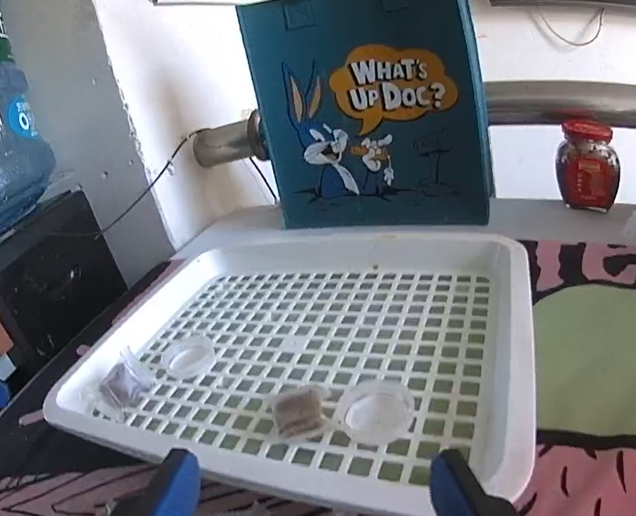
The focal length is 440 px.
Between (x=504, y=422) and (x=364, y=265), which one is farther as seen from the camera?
(x=364, y=265)

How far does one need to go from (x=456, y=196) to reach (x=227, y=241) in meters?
0.295

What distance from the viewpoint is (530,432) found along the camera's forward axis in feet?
0.528

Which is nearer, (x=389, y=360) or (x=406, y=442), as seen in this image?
(x=406, y=442)

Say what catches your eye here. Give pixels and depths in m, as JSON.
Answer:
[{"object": "bagged brown block", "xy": [122, 388], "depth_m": 0.263}, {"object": "teal cartoon tote bag", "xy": [377, 105], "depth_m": 0.469}, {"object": "white slotted tray", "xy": [518, 360], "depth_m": 0.204}, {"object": "bare brown block", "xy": [297, 413], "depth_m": 0.212}, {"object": "red-lidded jar", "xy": [589, 165], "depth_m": 0.421}]

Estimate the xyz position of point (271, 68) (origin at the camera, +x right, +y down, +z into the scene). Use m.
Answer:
(-0.053, -0.226, 0.478)

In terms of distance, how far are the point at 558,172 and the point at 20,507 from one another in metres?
0.618

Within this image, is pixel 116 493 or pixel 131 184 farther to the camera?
pixel 131 184

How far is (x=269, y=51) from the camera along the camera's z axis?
47.0cm

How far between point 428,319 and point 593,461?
0.151 m

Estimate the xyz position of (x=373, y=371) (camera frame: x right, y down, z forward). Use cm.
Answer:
(3.4, 6.9, 25.7)

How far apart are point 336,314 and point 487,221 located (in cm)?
23.1

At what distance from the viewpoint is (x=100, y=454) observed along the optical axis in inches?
9.90

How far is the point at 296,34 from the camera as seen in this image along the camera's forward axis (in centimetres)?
45.8

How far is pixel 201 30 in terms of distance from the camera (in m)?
0.669

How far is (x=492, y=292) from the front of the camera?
310mm

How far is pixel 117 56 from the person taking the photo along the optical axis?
1.654ft

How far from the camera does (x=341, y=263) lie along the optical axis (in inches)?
15.34
